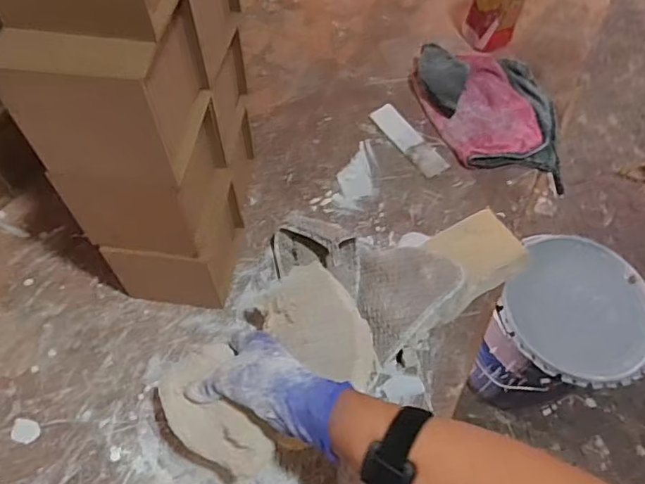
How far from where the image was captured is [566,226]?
5.069ft

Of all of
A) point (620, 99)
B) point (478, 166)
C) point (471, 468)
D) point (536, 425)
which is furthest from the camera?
point (620, 99)

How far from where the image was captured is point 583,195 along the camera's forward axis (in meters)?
1.574

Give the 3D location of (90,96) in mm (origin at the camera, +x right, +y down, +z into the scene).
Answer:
(-152, -96, 362)

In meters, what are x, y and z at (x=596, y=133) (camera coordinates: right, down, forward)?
(0.849, -0.338, 1.711)

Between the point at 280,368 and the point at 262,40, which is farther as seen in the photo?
the point at 262,40

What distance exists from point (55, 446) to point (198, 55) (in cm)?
40.2

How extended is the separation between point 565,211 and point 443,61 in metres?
0.944

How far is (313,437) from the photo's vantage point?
39.8cm

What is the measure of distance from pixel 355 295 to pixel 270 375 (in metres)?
0.213

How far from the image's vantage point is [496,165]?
728mm

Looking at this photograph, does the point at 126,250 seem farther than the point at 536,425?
No

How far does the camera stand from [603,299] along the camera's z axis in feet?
3.404

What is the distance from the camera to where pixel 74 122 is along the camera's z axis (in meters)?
0.391

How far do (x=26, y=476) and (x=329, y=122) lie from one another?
547mm

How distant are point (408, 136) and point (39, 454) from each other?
570mm

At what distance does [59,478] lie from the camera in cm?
53.2

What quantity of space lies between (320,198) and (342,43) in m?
0.292

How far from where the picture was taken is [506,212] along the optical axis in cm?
69.8

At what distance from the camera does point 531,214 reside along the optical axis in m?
1.509

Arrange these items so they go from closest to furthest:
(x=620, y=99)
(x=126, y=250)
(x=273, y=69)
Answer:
1. (x=126, y=250)
2. (x=273, y=69)
3. (x=620, y=99)

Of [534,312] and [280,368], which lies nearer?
[280,368]

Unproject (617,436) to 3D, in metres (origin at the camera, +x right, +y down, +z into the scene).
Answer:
(0.651, 0.430, 1.217)
